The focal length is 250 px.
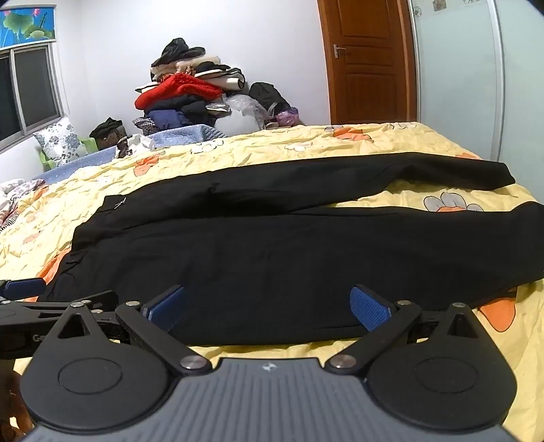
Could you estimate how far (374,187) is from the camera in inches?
13.54

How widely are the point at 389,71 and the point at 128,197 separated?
8.227 feet

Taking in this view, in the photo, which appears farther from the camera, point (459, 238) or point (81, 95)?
point (81, 95)

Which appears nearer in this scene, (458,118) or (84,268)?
(84,268)

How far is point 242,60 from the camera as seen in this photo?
6.599ft

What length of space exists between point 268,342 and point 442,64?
1.302m

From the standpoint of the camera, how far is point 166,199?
14.51 inches

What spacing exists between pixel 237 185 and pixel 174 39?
2.177m

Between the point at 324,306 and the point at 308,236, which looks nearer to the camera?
the point at 324,306

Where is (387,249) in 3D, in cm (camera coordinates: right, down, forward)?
(12.0, 2.0, 24.0)

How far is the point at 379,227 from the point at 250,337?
185 millimetres

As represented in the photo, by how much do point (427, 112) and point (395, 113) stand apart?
1.259 metres

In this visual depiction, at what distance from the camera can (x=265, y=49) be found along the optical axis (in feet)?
6.398

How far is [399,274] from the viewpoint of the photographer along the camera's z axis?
0.693ft

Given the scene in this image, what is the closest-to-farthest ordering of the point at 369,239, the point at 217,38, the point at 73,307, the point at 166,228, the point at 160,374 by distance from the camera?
the point at 160,374 < the point at 73,307 < the point at 369,239 < the point at 166,228 < the point at 217,38

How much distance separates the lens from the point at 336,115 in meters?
2.233

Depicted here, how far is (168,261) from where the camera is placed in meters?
0.279

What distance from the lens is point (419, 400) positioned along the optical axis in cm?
3.8

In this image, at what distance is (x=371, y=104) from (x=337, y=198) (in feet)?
7.570

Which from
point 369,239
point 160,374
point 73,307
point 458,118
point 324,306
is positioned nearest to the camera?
point 160,374

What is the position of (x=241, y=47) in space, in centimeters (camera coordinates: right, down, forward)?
(-26.5, -170.8, 193.4)

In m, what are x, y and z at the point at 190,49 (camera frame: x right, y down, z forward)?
(-0.704, -1.585, 1.755)

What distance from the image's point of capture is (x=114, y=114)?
226.6 cm
